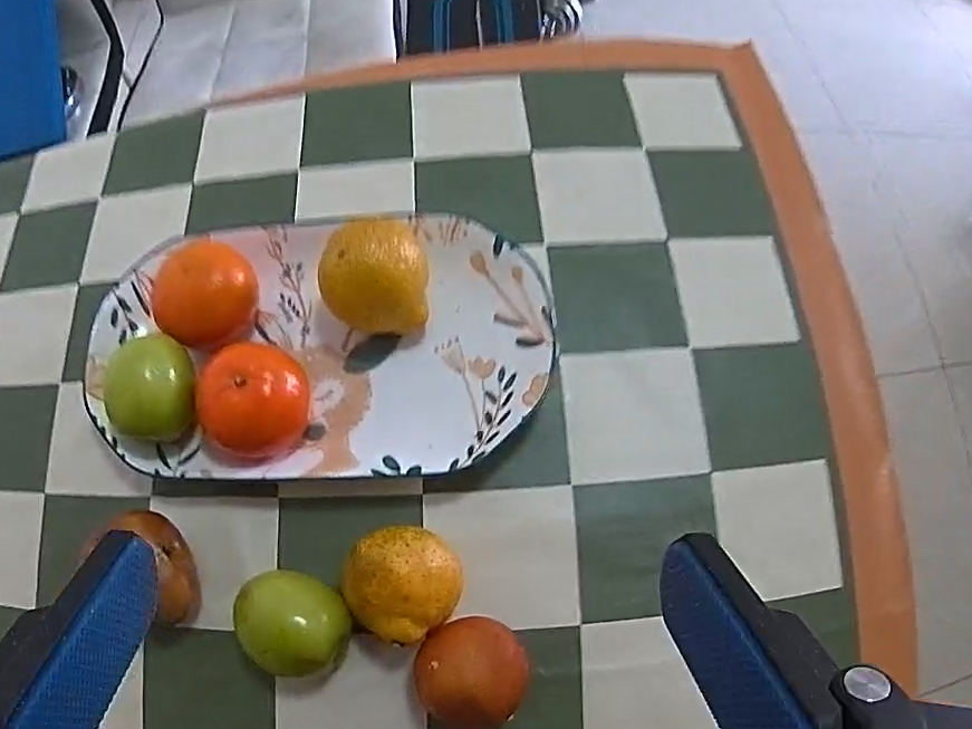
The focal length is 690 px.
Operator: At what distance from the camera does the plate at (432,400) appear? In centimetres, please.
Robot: That's 38 centimetres.
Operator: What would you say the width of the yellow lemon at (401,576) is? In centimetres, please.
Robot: I'd estimate 6 centimetres.
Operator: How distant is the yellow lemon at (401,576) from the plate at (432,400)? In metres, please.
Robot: Somewhere around 0.11 metres.
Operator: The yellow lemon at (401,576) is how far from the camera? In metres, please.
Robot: Depth: 0.30 metres.
